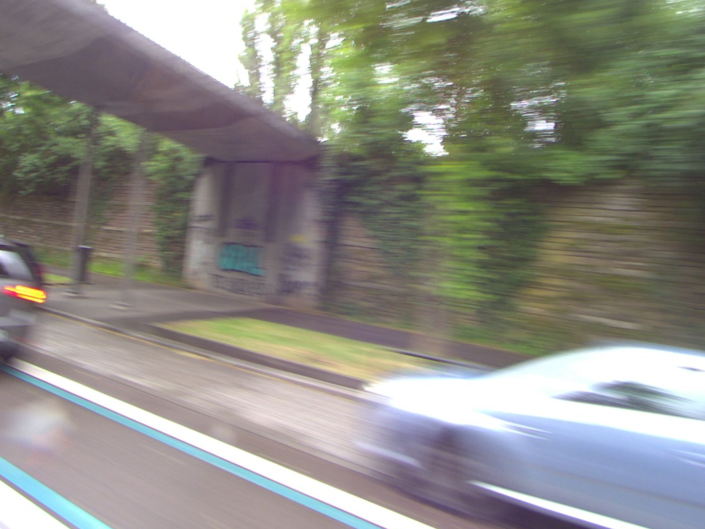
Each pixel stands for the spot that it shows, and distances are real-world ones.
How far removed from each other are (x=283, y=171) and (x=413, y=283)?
204 inches

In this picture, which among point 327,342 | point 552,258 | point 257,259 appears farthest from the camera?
point 257,259

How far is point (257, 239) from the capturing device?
15.0m

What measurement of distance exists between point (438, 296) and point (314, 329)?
4382mm

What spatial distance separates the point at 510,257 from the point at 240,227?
27.0ft

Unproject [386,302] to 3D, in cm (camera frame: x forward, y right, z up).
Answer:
(1339, 92, -101)

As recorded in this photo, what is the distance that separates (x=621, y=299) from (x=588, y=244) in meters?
1.38

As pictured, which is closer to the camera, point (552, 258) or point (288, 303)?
point (552, 258)

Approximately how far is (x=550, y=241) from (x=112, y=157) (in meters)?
19.1

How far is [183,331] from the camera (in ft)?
28.8

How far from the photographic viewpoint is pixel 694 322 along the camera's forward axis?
1031 cm

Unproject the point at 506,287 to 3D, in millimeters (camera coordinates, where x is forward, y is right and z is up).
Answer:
(11937, 3715, -537)

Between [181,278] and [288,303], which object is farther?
[181,278]

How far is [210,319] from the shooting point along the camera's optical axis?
10.7 m

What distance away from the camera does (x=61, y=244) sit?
21.1 m

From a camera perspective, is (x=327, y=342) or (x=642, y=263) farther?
(x=642, y=263)

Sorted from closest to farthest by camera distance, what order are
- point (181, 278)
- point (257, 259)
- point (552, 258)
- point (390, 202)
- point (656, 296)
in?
point (656, 296), point (552, 258), point (390, 202), point (257, 259), point (181, 278)

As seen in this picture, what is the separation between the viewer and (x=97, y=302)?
36.9ft

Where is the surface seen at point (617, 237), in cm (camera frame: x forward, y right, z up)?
(1118, 587, 57)

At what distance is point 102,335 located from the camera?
8201 millimetres

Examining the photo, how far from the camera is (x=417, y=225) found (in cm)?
1333

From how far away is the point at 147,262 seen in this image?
59.6 ft

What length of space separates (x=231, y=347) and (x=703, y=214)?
31.1 ft
